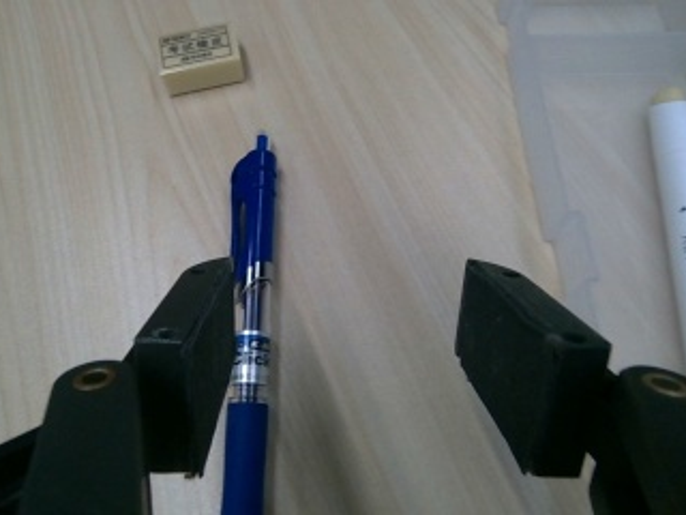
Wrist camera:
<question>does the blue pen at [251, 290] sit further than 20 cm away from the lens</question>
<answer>No.</answer>
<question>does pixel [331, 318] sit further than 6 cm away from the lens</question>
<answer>Yes.</answer>
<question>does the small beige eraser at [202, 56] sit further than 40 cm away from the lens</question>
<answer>No.</answer>
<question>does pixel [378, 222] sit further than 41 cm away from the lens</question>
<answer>No.</answer>
